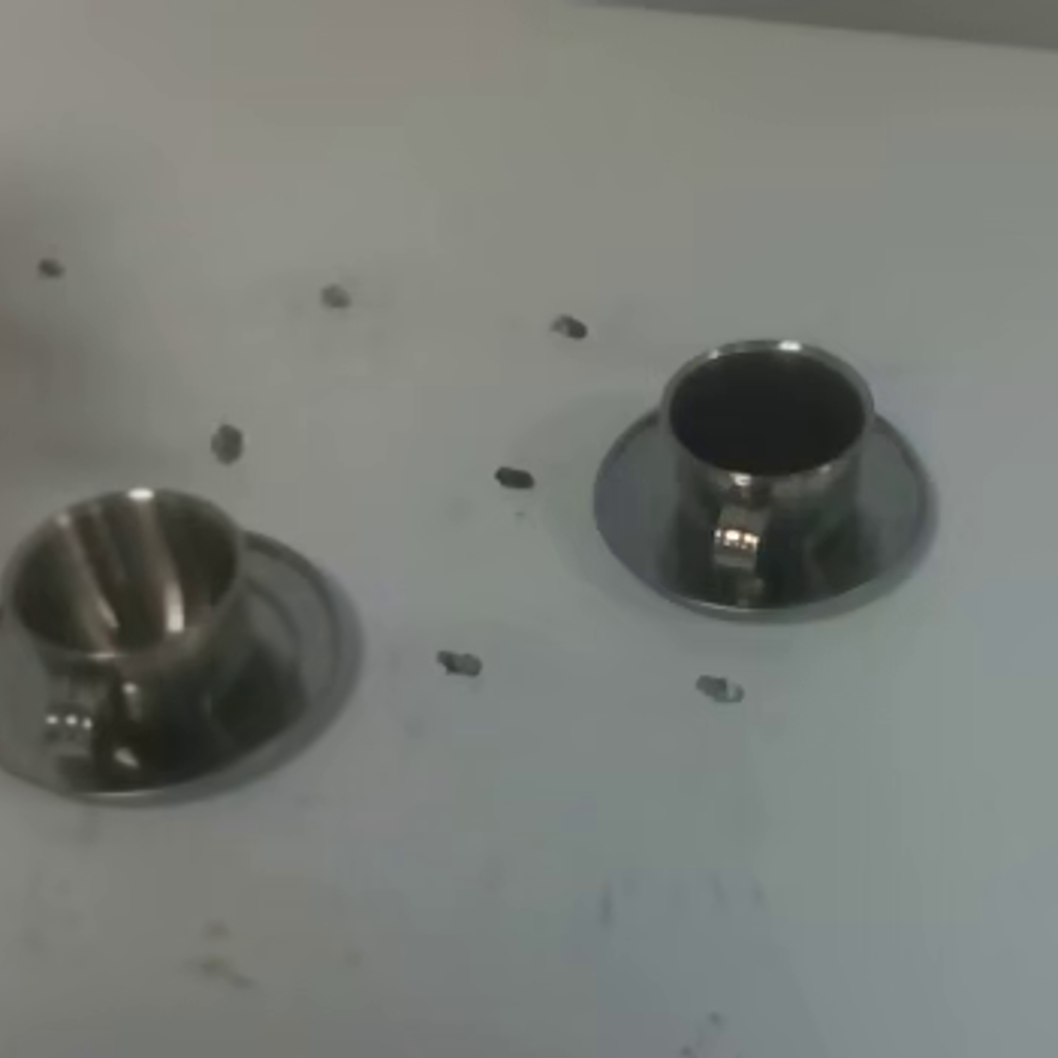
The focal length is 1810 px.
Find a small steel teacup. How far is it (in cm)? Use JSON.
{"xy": [122, 589], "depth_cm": 46.7}
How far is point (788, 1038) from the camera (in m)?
0.413
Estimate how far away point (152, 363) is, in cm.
56.6
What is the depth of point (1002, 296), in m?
0.592
